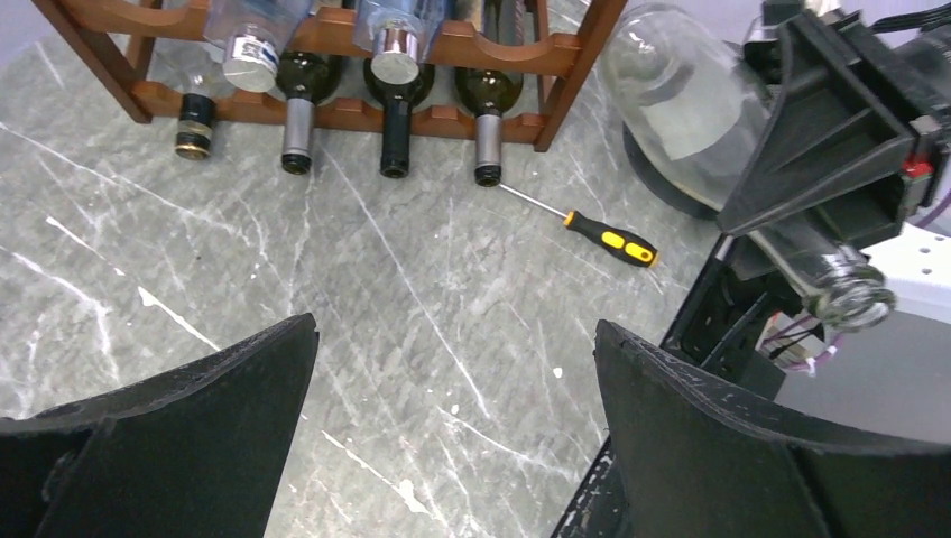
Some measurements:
Prompt: pos of the dark green labelled bottle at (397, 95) relative to cam, x forward, y left, z up, in inches
Response: (18.9, 3.0, 6.9)

